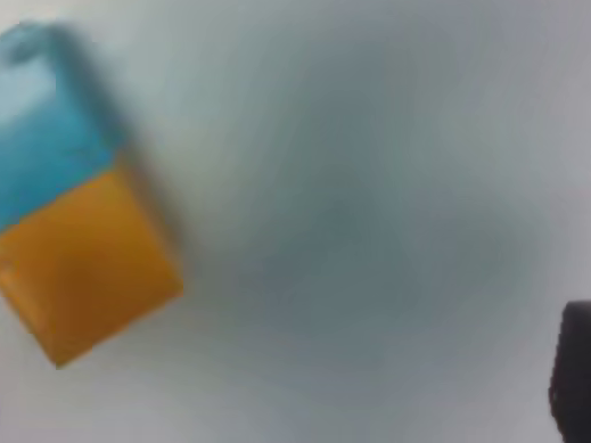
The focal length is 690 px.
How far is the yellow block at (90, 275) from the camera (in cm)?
17.9
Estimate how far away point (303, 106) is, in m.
0.217
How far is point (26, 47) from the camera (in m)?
0.168
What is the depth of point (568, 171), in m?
0.234
